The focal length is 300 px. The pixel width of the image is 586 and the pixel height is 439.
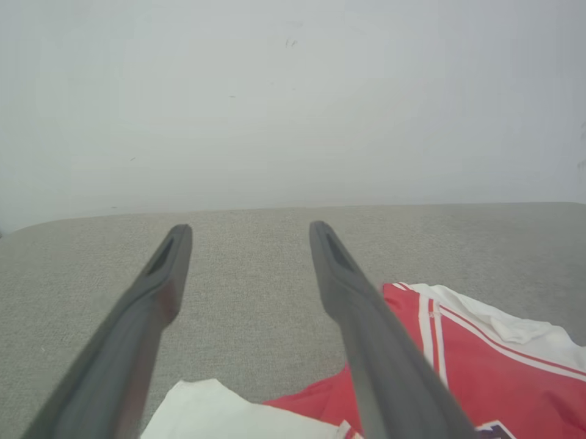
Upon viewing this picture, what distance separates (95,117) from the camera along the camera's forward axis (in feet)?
1.726

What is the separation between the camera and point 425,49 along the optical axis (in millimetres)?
567

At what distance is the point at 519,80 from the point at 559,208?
276mm

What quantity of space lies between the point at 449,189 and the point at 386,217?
1.107 ft

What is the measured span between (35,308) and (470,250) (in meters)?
0.509

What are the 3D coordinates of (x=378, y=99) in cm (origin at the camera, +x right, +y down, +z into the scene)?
(16.6, -23.5, 59.6)

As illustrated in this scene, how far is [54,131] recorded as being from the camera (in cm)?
52.3

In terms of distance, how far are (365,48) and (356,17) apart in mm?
54

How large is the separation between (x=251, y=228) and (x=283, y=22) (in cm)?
36.7

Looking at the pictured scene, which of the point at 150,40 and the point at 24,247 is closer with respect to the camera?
the point at 24,247

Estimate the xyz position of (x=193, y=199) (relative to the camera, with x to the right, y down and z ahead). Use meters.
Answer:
(-0.218, -0.044, 0.637)

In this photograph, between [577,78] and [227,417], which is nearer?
[227,417]

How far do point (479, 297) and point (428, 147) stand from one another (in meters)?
0.422

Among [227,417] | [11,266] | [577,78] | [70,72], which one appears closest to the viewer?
[227,417]

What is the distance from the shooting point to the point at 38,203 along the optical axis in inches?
23.16

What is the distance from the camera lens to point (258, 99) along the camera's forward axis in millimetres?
559

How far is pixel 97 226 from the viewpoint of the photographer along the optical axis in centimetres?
43.2

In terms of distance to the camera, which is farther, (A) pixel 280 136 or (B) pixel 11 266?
(A) pixel 280 136

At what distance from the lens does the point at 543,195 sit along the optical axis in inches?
30.69

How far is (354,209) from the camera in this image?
50.8cm

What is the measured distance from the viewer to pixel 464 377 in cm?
21.3

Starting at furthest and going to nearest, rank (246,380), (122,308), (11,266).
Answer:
1. (11,266)
2. (246,380)
3. (122,308)

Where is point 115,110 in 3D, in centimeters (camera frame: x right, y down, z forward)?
(-33.5, -20.6, 52.6)
